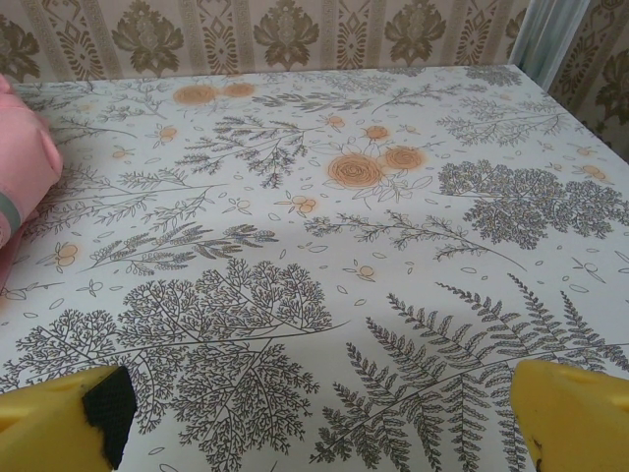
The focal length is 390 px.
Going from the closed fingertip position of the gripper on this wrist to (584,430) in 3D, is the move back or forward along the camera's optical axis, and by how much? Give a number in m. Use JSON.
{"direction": "back", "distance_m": 0.023}

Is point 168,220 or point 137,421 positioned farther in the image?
point 168,220

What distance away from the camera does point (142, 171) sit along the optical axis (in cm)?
27.8

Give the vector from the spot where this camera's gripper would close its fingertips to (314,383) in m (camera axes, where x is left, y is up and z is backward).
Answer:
(0.003, -0.031, -0.080)

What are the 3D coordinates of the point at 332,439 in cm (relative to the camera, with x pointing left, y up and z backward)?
(-0.6, -8.4, -15.8)

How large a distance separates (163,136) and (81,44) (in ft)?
0.579

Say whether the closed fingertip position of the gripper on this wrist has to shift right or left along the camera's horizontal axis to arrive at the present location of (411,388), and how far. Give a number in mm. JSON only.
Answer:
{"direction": "right", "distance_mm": 41}

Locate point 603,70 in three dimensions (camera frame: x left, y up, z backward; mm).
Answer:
(-280, 162, -371)

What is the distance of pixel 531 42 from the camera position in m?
0.418

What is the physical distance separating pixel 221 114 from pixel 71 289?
7.55 inches

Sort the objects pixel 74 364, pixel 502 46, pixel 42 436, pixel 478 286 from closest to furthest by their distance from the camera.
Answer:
pixel 42 436
pixel 74 364
pixel 478 286
pixel 502 46

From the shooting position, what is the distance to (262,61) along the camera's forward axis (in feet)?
1.380

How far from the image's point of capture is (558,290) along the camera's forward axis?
211 mm

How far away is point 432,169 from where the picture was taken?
28.5cm

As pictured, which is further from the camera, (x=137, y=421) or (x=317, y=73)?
(x=317, y=73)

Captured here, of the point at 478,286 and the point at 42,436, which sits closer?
the point at 42,436

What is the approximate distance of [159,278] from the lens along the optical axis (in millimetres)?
212

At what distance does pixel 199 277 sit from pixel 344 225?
0.093 meters

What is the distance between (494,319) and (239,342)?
0.131 meters

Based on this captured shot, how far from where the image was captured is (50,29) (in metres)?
0.371

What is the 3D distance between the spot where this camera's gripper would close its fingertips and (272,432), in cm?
8.3

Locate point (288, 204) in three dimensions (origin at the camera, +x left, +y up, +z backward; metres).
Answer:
(0.019, 0.021, -0.256)

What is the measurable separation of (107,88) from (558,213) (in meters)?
0.399

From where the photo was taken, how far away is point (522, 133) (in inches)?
12.70

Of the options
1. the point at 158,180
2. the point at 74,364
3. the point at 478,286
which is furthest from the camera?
the point at 158,180

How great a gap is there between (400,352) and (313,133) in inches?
7.77

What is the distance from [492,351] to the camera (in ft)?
0.609
